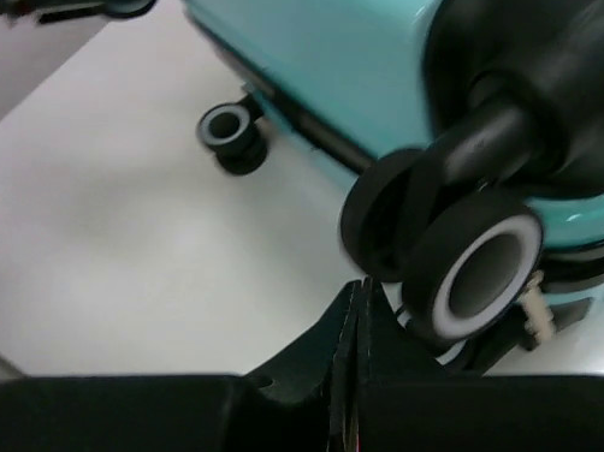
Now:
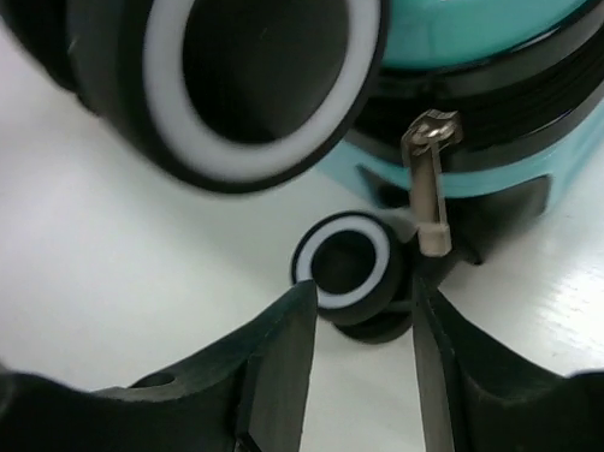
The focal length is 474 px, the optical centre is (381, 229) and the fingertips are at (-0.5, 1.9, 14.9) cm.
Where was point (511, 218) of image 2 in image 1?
[560, 319]
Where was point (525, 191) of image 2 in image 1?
[574, 305]
